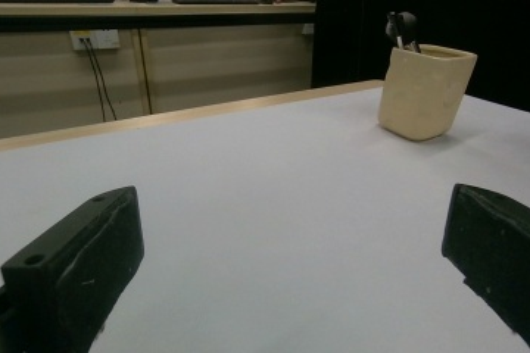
Operator: Width of the cup please. Round it.
Robot: about 10 cm
Operator: From this vantage point, how far off is the cup? Round it.
Robot: about 39 cm
